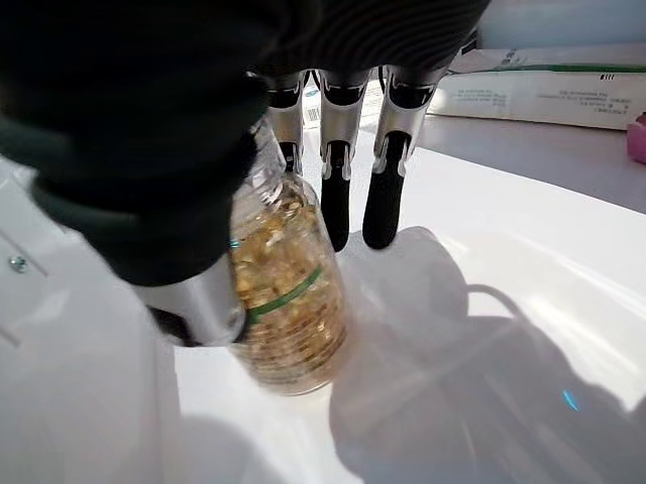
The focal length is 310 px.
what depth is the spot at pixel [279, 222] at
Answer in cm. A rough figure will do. 9 centimetres.
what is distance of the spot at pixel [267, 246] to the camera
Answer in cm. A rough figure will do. 9 centimetres.
